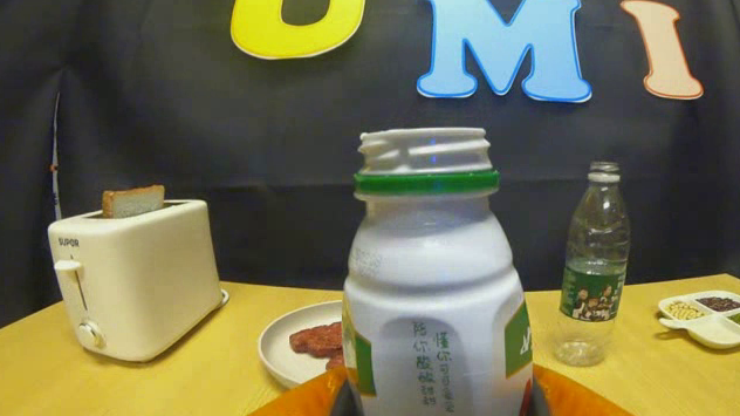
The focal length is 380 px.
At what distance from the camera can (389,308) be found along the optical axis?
9.1 cm

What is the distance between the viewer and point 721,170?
505mm

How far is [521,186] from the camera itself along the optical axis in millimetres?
568

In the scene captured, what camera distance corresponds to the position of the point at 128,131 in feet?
2.003

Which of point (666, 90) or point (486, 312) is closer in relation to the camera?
point (486, 312)

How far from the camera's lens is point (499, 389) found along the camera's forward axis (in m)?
0.089

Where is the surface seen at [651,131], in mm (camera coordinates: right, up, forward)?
(479, 160, 525)

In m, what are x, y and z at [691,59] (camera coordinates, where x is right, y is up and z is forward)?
(0.601, 0.350, 0.497)

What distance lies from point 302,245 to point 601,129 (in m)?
0.539

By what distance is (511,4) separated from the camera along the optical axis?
1.796 feet

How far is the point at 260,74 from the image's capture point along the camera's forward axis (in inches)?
23.10

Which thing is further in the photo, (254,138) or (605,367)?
(254,138)

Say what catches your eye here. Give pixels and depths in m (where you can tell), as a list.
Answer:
- divided tray (723,319)
- counter (73,401)
- toaster (137,278): 0.291 m
- plate (276,346): 0.320 m
- clear water bottle (595,272)

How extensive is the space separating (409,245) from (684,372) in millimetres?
321

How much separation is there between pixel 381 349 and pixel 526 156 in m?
0.545

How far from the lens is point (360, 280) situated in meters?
0.099

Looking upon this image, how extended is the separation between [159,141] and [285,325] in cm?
47.9

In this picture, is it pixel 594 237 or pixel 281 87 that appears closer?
pixel 594 237
